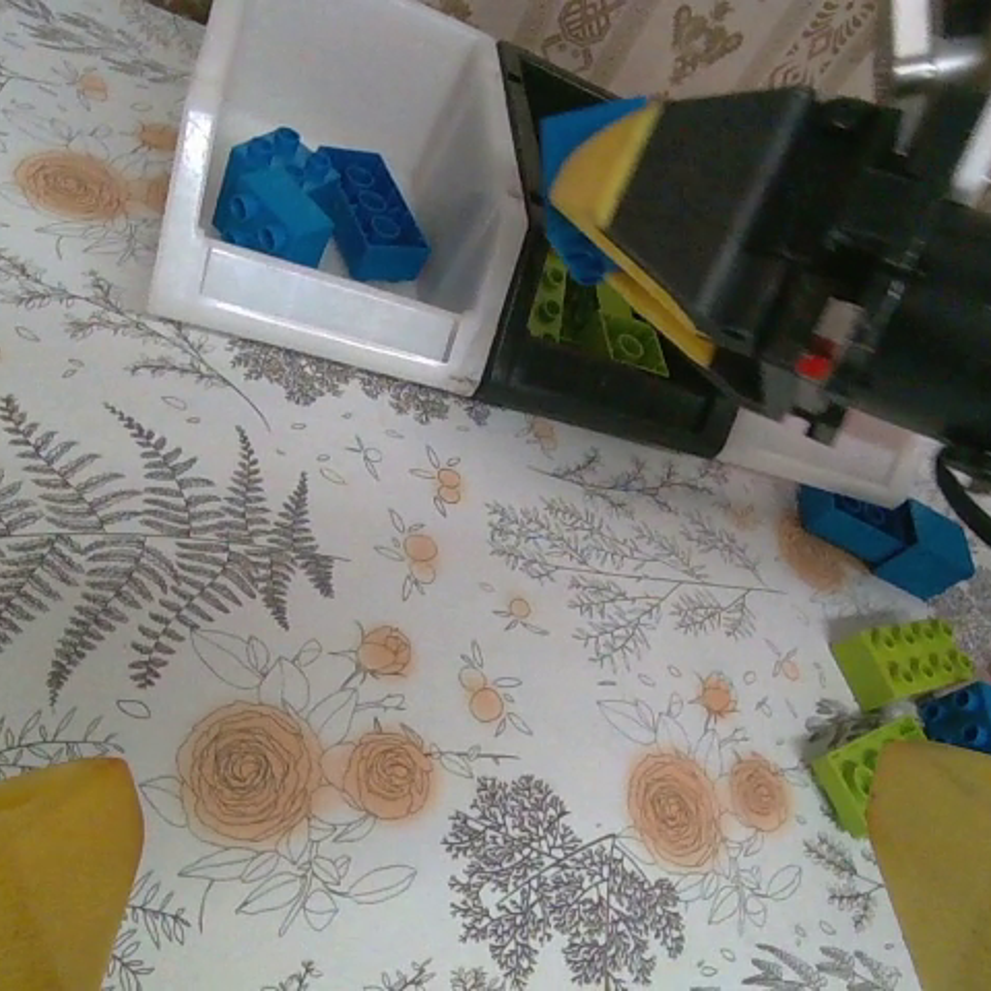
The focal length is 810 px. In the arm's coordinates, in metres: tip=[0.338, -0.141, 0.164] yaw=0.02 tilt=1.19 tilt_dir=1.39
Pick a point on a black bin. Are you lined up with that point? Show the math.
Black bin: at (618, 391)
Spot straight below the gripper: (229, 981)
Offset right in the picture ≈ 0.108 m
Offset up in the picture ≈ 0.215 m
Picture right, in the arm's axes = (cos(yaw), sin(yaw)) = (cos(0.02), sin(0.02)) = (1.000, 0.020)
Picture up, in the arm's axes = (-sin(yaw), cos(yaw)) = (-0.020, 1.000)
Move = offset right × picture right + offset up × picture up = 0.108 × (1.000, 0.020) + 0.215 × (-0.020, 1.000) = (0.104, 0.217) m
Goal = tip + move = (0.338, -0.141) + (0.104, 0.217) = (0.442, 0.076) m
Distance to move = √(0.104² + 0.217²) = 0.241 m
Lined up (within 0.02 m)? 0.241 ≥ 0.02, so no
